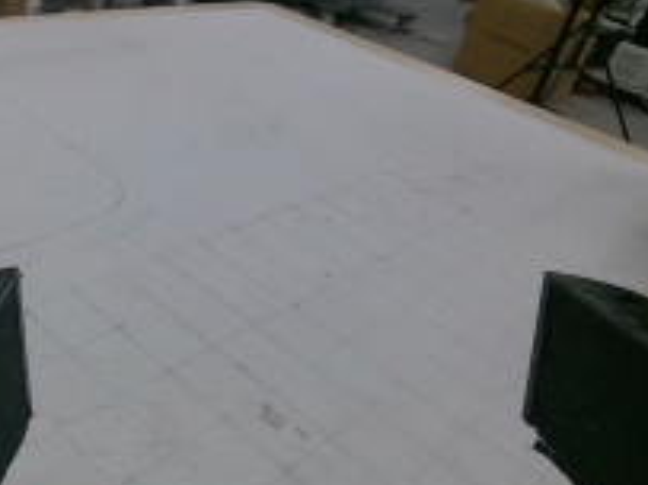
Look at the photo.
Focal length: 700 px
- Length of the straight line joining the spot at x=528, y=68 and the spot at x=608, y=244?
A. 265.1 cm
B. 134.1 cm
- A.
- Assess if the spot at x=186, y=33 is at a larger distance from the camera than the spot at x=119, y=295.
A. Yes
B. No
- A.
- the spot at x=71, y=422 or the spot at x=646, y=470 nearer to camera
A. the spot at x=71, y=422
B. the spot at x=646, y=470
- B.
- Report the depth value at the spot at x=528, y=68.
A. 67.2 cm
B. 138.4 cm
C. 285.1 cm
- C.
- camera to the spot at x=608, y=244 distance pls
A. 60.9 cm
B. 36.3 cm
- B.
